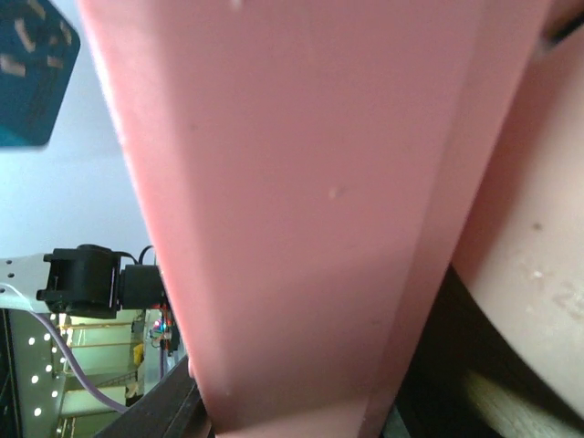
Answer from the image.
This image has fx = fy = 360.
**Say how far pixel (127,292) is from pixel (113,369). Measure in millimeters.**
3292 mm

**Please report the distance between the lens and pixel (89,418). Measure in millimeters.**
3185 mm

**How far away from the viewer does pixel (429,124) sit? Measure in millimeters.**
34 mm

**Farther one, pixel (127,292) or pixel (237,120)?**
Pixel (127,292)

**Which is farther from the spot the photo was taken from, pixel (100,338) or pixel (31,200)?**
Pixel (100,338)

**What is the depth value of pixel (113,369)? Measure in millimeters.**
3179 mm

